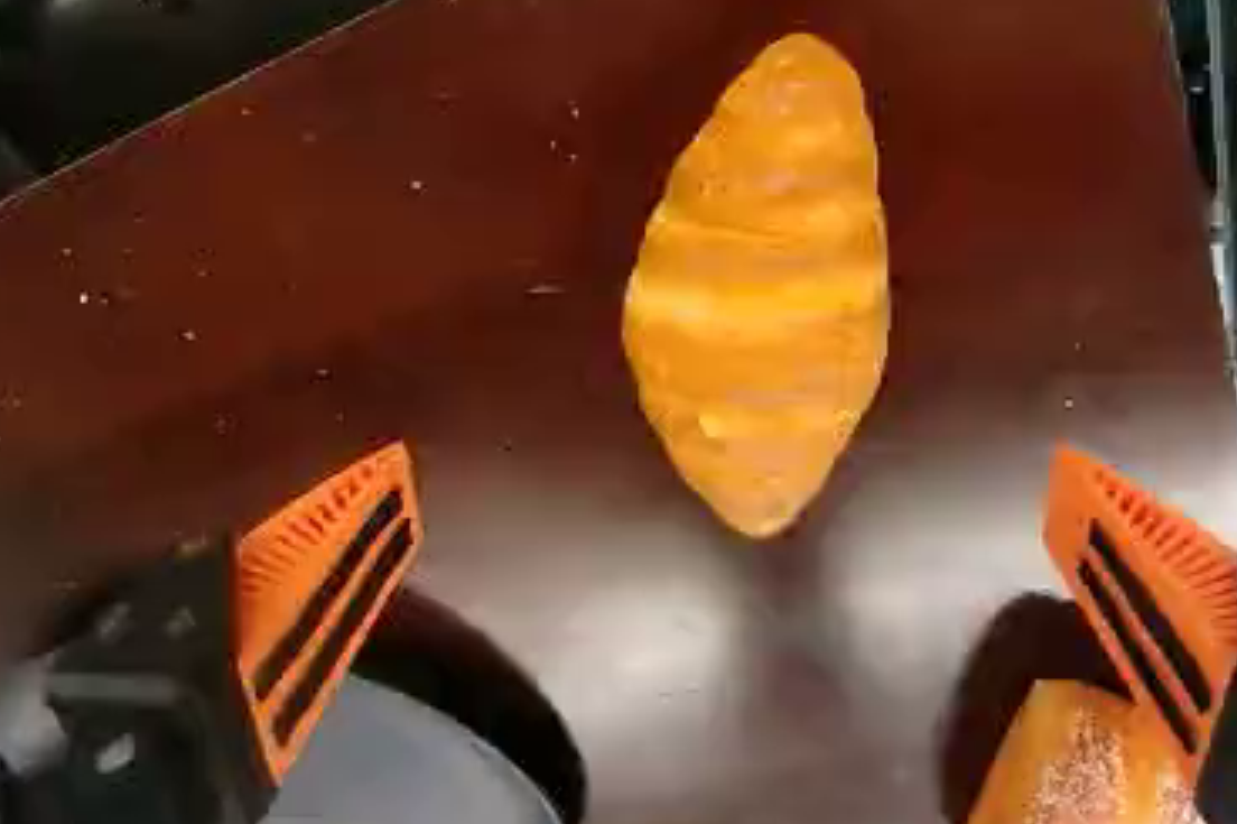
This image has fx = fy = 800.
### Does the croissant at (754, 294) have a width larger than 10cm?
no

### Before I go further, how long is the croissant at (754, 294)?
11.6cm

